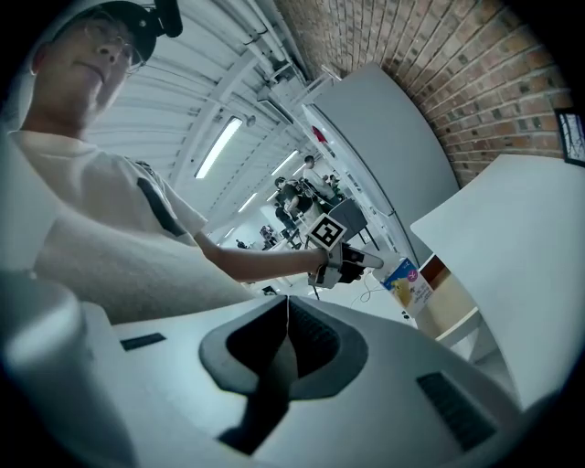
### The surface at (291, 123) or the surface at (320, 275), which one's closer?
surface at (320, 275)

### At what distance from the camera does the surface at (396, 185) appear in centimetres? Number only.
67.1

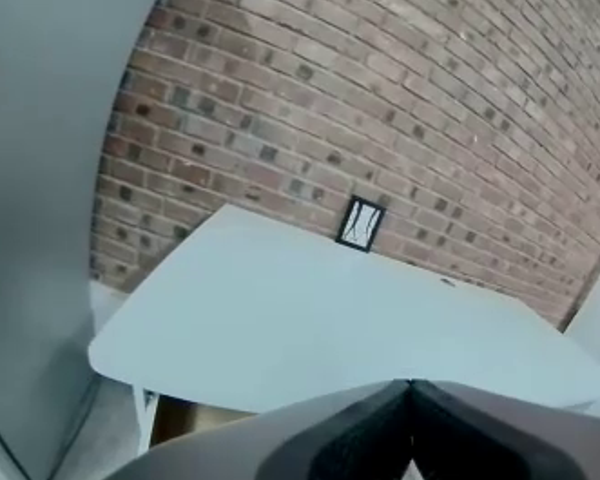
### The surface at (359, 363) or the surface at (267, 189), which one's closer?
surface at (359, 363)

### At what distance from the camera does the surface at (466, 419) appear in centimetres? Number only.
6.1

